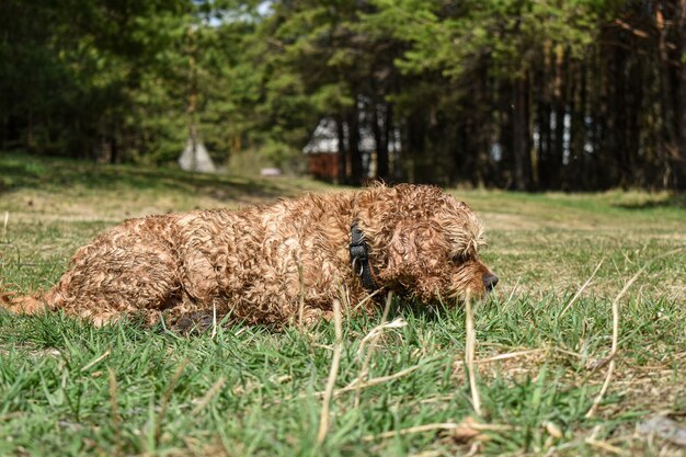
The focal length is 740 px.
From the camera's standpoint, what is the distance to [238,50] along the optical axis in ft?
113

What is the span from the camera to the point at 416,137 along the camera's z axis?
41031 millimetres

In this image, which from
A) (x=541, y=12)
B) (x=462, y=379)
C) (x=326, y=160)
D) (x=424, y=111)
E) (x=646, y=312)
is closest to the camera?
(x=462, y=379)

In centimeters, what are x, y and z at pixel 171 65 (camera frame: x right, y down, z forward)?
(-744, -708, 3189)

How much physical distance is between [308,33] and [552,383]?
3640cm

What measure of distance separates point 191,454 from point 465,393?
1.10 m

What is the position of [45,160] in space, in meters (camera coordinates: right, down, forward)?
(-9.22, -2.11, 22.80)

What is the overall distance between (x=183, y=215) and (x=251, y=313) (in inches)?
34.9

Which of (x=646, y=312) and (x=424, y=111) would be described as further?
(x=424, y=111)

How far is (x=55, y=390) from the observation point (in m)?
3.09

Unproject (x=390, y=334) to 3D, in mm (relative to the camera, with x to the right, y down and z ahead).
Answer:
(261, 581, 4020)

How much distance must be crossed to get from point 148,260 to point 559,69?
26351mm

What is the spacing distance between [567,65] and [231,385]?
2979 centimetres

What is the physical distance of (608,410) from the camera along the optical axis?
9.29ft

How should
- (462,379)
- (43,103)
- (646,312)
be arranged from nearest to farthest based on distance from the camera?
(462,379) → (646,312) → (43,103)

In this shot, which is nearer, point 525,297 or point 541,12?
point 525,297

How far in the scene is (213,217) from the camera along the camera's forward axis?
4719 millimetres

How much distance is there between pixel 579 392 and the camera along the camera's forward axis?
9.45ft

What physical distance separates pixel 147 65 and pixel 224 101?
78.3 feet

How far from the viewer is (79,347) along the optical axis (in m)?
3.75

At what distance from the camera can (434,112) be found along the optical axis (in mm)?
34031

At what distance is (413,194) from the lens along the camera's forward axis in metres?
4.43

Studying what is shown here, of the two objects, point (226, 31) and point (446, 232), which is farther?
point (226, 31)
